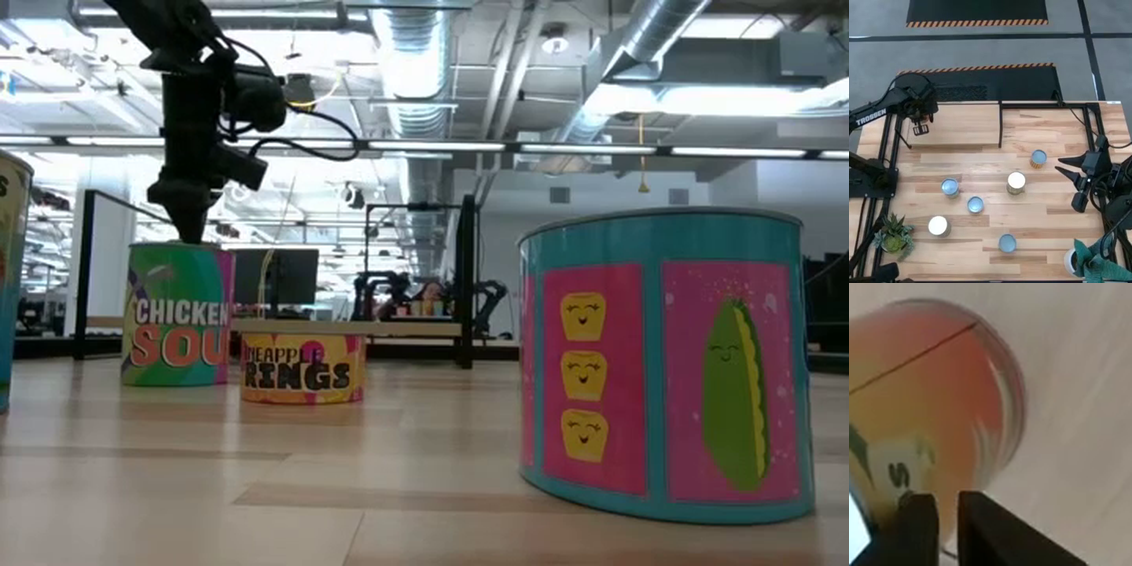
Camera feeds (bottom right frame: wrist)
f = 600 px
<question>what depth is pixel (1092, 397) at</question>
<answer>around 0.184 metres</answer>
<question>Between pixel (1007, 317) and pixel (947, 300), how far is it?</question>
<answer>around 0.020 metres</answer>
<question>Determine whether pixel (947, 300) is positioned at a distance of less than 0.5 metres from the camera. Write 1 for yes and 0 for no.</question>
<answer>1</answer>
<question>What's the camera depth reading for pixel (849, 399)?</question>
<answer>around 0.112 metres</answer>
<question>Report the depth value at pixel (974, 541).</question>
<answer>around 0.089 metres</answer>
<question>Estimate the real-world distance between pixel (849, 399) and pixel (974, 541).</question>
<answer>around 0.040 metres</answer>
